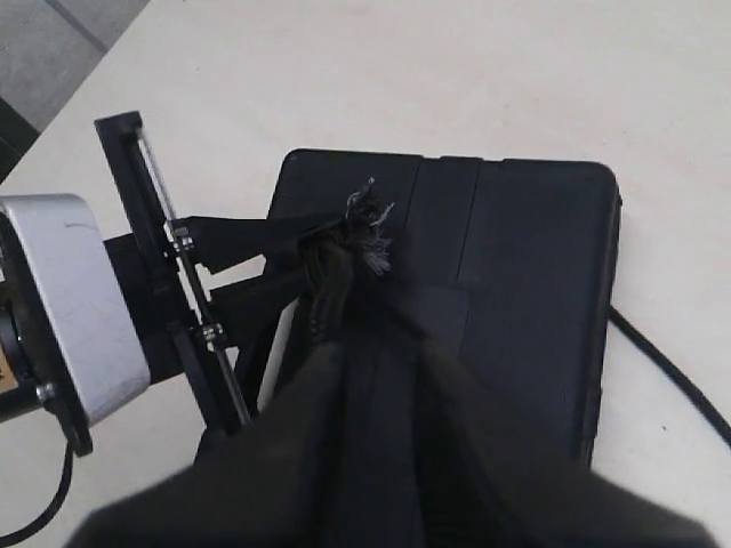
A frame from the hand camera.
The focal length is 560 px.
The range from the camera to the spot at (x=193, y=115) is 525 mm.
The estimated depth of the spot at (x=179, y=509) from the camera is 57 mm.
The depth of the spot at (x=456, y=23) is 451 mm.
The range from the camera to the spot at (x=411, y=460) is 286 mm.
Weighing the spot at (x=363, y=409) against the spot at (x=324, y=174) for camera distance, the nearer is the spot at (x=363, y=409).
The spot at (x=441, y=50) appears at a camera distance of 448 mm.
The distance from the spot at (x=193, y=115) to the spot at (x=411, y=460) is 379 mm.
